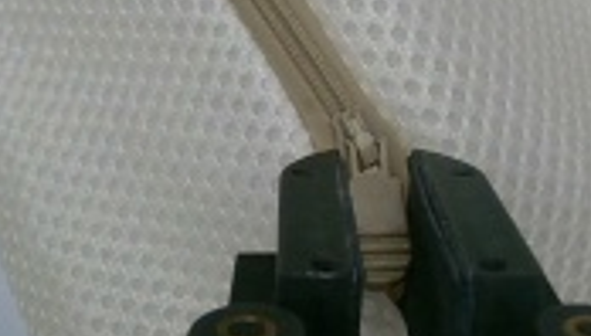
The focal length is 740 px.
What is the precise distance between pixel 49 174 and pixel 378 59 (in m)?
0.061

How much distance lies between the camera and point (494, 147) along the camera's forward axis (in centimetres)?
11.0

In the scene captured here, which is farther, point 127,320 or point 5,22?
point 5,22

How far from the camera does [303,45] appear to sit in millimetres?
105

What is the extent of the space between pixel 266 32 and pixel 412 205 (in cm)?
3.4

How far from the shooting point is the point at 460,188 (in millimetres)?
89

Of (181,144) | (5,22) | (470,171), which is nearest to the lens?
(470,171)

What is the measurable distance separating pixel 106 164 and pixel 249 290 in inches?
1.95

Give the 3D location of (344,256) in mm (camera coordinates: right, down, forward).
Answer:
(5, 9, 76)

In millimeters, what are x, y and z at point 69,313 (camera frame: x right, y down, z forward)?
(-37, 24, 121)

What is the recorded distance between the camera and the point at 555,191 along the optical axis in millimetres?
112

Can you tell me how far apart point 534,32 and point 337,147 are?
0.155ft

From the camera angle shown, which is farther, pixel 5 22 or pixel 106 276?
pixel 5 22

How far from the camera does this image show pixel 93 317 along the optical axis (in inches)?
4.66

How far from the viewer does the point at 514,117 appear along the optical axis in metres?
0.114

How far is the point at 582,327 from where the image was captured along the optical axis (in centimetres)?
6.9

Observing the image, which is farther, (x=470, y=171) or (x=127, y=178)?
(x=127, y=178)

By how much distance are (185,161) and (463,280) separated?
0.178 feet

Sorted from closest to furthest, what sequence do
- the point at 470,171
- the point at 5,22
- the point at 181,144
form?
1. the point at 470,171
2. the point at 181,144
3. the point at 5,22

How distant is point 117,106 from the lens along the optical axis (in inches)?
4.88

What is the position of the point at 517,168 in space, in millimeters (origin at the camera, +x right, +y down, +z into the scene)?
(34, 0, 110)

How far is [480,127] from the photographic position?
110 mm

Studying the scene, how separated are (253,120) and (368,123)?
0.017 metres
